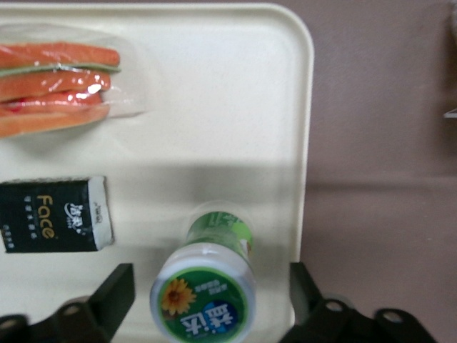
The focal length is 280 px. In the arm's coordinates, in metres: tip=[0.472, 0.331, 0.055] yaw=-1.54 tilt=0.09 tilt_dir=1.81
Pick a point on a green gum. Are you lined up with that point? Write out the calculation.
Green gum: at (208, 293)
Where the gripper would land: (214, 266)
Offset right in the picture ≈ 0.000 m
Offset up in the picture ≈ -0.004 m
Picture right, in the arm's axes = (cos(yaw), sin(yaw)) = (cos(-1.54), sin(-1.54)) = (0.031, -1.000)
Picture up, in the arm's axes = (-sin(yaw), cos(yaw)) = (1.000, 0.031)
Move = offset right × picture right + offset up × picture up = 0.000 × (0.031, -1.000) + (-0.004) × (1.000, 0.031) = (-0.004, 0.000) m
Goal = tip + move = (0.472, 0.331) + (-0.004, 0.000) = (0.468, 0.331) m
Distance to move = √((-0.004)² + 0.000²) = 0.004 m
Lined up (within 0.02 m)? 0.004 < 0.02, so yes
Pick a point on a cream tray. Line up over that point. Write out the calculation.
Cream tray: at (215, 107)
Where the gripper would land: (214, 266)
Offset right in the picture ≈ -0.006 m
Offset up in the picture ≈ 0.092 m
Picture right, in the arm's axes = (cos(yaw), sin(yaw)) = (cos(-1.54), sin(-1.54)) = (0.031, -1.000)
Picture up, in the arm's axes = (-sin(yaw), cos(yaw)) = (1.000, 0.031)
Move = offset right × picture right + offset up × picture up = -0.006 × (0.031, -1.000) + 0.092 × (1.000, 0.031) = (0.092, 0.009) m
Goal = tip + move = (0.472, 0.331) + (0.092, 0.009) = (0.564, 0.340) m
Distance to move = √(0.092² + 0.009²) = 0.092 m
Lined up before moving (within 0.02 m)? 0.092 ≥ 0.02, so no
